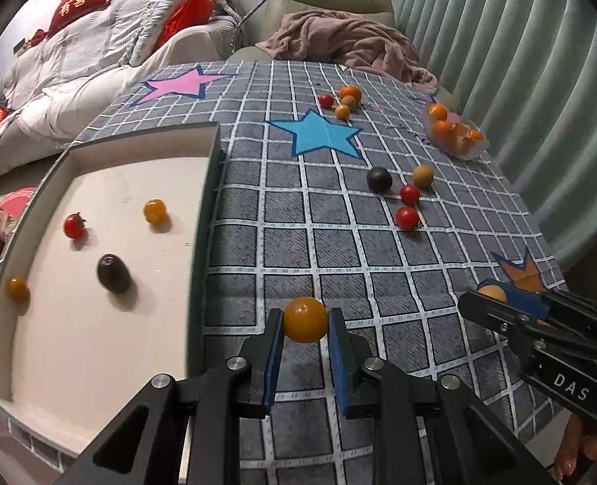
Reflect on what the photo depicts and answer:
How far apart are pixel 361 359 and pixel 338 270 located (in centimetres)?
10.4

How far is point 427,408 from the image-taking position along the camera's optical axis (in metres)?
0.058

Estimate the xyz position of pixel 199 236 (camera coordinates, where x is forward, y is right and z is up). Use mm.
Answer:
(153, -64, 4)

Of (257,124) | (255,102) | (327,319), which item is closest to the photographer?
(327,319)

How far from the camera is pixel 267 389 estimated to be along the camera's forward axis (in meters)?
0.070

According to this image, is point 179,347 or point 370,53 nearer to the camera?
point 179,347

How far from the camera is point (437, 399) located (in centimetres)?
5.8

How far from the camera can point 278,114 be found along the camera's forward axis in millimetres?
322

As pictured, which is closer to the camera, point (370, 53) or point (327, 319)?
point (327, 319)

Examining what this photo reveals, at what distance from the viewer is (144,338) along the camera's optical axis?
0.429 feet

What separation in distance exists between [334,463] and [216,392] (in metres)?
0.102

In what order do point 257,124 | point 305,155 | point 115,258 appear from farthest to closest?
1. point 257,124
2. point 305,155
3. point 115,258

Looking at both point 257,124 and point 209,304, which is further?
point 257,124

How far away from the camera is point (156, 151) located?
23.1cm

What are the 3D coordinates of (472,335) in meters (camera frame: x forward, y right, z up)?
(0.160, 0.142, -0.076)

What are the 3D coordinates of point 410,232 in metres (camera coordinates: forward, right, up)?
(0.217, 0.104, 0.010)

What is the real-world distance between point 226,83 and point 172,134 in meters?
0.246

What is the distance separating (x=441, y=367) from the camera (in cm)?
14.4

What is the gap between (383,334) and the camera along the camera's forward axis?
0.514 ft

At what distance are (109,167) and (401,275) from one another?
0.323m

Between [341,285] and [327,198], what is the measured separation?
0.089 metres

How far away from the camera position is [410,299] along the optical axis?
174mm

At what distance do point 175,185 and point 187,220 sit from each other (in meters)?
0.050
